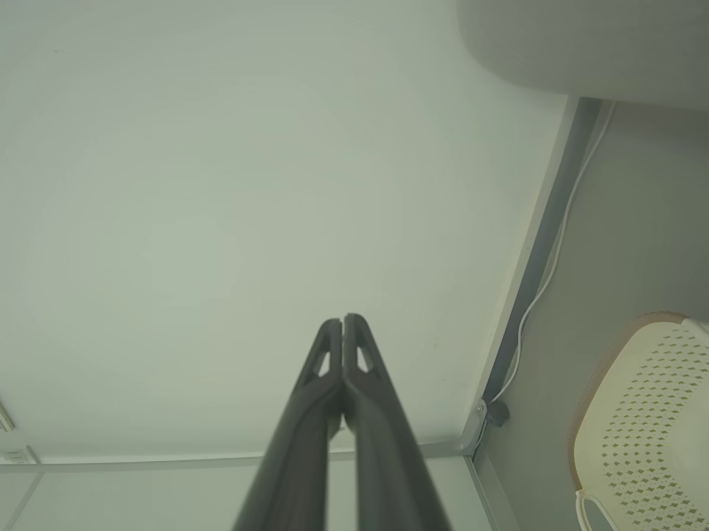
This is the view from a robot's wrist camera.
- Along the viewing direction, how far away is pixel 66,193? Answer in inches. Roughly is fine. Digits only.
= 25
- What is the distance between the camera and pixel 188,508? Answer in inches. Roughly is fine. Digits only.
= 34
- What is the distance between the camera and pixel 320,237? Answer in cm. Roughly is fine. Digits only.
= 74
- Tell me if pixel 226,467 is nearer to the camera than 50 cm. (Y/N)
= N
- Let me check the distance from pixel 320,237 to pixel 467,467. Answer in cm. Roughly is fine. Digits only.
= 85
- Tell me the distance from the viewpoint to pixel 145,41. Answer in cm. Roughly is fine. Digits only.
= 56
